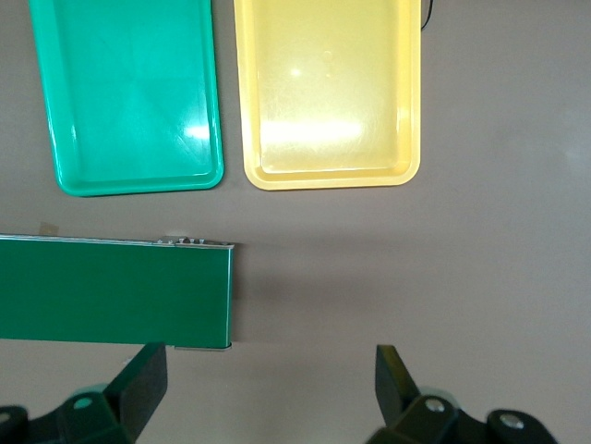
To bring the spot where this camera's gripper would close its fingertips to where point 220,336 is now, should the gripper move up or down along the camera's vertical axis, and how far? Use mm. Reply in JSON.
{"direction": "down", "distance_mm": 107}

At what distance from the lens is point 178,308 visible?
20.40 inches

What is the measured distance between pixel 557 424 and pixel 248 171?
69.6 cm

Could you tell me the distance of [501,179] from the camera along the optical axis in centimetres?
56.9

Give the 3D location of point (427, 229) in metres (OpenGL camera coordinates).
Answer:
(0.209, -0.010, -0.578)

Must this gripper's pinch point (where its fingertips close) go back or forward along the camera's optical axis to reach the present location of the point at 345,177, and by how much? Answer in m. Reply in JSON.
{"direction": "forward", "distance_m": 0.387}

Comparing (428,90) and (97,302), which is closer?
(97,302)

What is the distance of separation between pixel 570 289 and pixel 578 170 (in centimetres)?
19.7

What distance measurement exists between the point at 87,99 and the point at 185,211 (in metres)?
0.223

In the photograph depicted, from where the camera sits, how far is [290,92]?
54.3cm

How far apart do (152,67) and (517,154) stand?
58.3cm

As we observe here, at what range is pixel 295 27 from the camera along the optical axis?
0.531 metres

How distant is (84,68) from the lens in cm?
53.4

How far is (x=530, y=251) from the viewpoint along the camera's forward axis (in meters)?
0.586

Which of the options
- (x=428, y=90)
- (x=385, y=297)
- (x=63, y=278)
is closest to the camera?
(x=63, y=278)

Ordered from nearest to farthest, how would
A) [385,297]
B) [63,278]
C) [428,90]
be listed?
[63,278], [428,90], [385,297]

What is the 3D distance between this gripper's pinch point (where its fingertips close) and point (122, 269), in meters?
0.420

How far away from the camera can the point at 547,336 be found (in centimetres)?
60.8

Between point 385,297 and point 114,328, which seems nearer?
point 114,328

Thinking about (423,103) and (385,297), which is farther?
(385,297)

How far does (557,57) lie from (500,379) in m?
0.534

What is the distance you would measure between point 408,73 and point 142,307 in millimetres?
522

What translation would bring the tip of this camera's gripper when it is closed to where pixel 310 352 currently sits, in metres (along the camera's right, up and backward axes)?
(0.033, -0.159, -0.440)

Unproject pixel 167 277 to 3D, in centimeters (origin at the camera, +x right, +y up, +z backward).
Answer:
(-18.7, -7.8, -51.2)

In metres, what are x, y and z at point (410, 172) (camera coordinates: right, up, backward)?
(0.172, 0.078, -0.544)

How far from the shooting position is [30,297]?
1.675 feet

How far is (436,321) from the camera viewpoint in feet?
1.969
